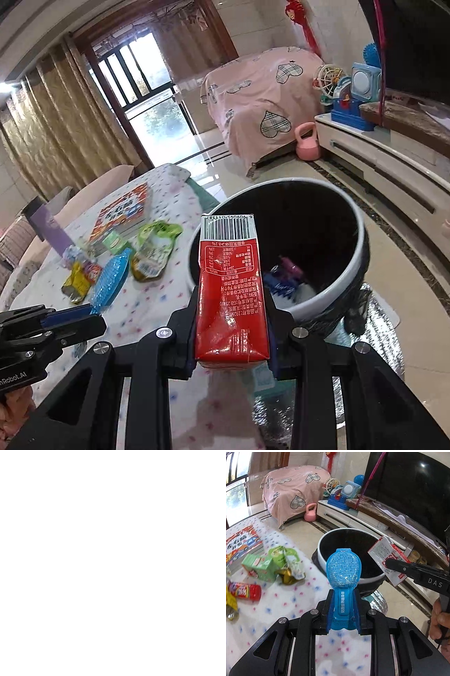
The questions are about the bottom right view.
(1) Are the camera and the blue plastic pouch @ (343, 572) separated by more than 6.6 centimetres? Answer yes or no.
Solution: yes
(2) From the camera, how far is the carton @ (387, 553) in centimeters? No need to be exact.
Solution: 16 centimetres
(3) I need to know which of the black trash bin @ (330, 538) and the green wrapper @ (287, 562) is farther from the camera.
Solution: the black trash bin
